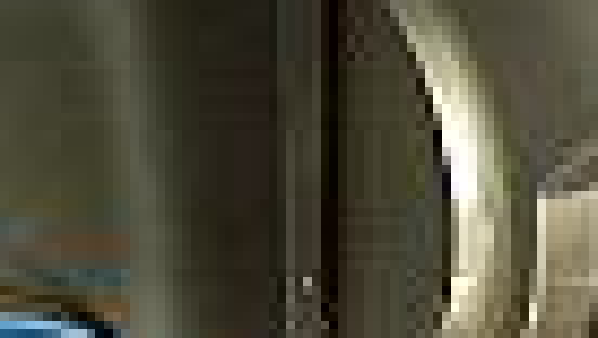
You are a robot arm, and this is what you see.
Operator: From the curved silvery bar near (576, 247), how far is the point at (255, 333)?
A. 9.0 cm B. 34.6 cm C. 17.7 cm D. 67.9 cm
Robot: A.
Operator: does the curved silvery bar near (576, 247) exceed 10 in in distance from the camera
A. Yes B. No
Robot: B.
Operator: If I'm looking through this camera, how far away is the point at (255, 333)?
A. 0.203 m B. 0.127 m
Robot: A.
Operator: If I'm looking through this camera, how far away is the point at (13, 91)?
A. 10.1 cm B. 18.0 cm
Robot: B.
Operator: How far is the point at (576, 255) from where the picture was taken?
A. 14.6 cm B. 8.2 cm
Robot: A.
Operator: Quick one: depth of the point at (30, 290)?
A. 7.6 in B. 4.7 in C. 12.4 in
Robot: A.
